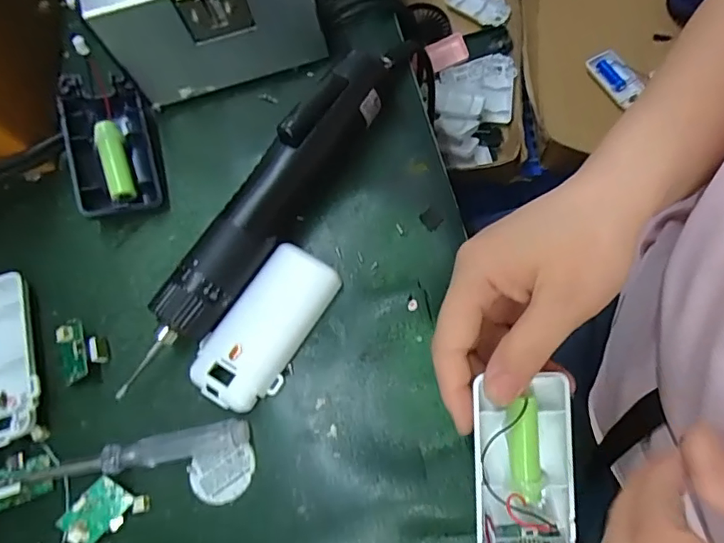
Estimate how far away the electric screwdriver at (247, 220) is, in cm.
30.1
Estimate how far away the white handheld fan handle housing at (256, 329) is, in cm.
29.3
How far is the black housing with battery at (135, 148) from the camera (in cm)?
32.4
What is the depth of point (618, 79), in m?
0.717
